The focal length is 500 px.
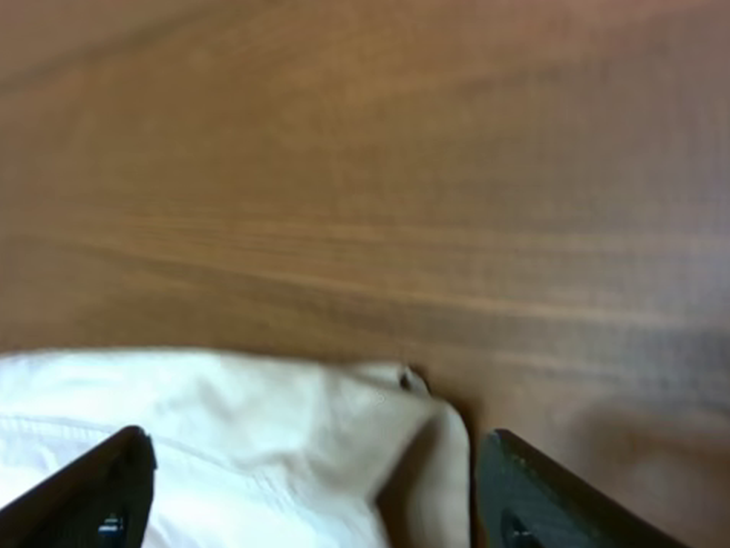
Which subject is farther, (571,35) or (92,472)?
(571,35)

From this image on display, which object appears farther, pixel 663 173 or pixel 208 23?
pixel 208 23

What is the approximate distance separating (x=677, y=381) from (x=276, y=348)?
0.474 ft

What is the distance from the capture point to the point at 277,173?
9.38 inches

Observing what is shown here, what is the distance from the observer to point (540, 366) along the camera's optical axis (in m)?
0.155

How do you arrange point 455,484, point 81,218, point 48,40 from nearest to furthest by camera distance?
point 455,484 → point 81,218 → point 48,40

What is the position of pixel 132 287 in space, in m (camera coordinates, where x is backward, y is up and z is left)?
(-0.294, -0.008, 0.144)

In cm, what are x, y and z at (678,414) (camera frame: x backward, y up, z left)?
(-13.5, -3.6, -8.0)

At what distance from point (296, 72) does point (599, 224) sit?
0.532 ft

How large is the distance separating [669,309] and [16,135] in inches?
22.95

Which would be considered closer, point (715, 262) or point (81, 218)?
point (715, 262)

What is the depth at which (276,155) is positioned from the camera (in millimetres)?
241

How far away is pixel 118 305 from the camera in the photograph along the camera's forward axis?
0.299 meters

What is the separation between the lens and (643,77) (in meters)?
0.155

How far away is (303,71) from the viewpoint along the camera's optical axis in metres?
0.241

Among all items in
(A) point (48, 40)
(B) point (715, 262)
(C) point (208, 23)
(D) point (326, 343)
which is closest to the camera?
(B) point (715, 262)

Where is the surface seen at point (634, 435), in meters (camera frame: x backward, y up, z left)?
(-0.139, -0.043, -0.071)

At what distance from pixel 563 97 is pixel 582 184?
0.031 m

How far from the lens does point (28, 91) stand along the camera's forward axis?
1.593 ft

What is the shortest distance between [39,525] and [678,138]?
0.557ft

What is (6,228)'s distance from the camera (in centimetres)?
44.4

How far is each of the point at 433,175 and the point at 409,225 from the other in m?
0.021

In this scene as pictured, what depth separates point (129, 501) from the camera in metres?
0.080
